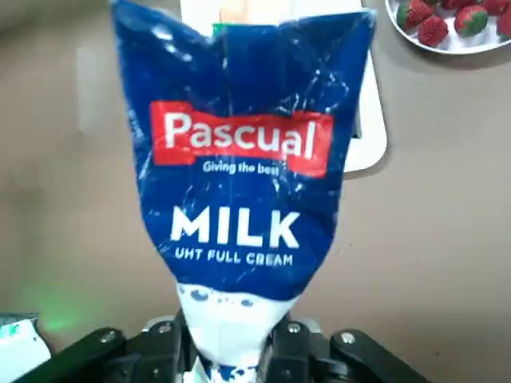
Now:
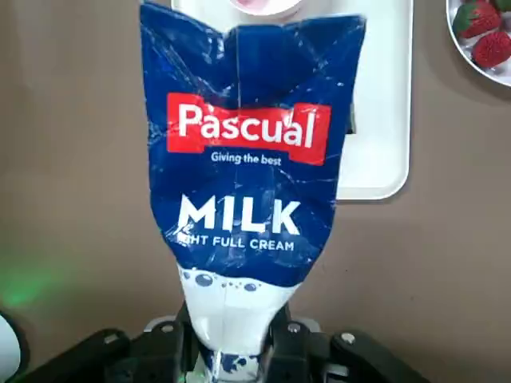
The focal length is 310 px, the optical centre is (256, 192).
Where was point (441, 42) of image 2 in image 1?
[393, 36]
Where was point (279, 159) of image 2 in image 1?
moved
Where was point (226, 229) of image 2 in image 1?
moved
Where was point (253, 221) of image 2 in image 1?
moved
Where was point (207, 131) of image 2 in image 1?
moved
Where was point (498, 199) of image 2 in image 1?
[478, 152]
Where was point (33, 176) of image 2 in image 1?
[79, 204]
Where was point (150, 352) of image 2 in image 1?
on the gripper
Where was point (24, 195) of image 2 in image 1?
[71, 222]
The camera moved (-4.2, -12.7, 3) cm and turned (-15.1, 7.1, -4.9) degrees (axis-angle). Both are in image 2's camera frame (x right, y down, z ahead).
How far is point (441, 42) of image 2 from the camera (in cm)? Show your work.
Match in image 1: (393, 36)
Lens distortion: small
Without the rotation = (393, 36) rotated by (15.1, -7.1, 4.9) degrees = (387, -59)
Disparity in y = -59 - 42 = -101 px
Pixels from centre = -59 - 192 = -251 px
Depth = (focal length * move down - pixels from centre * move ahead) / disparity = (310 * (-12.7) - (-251) * 3) / (-101) = (-3937 - (-753)) / (-101) = -3184 / (-101) = 31.5 cm
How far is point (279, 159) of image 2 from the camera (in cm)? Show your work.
Match in image 1: it moved, so can't triangulate
Estimated depth: about 8.6 cm
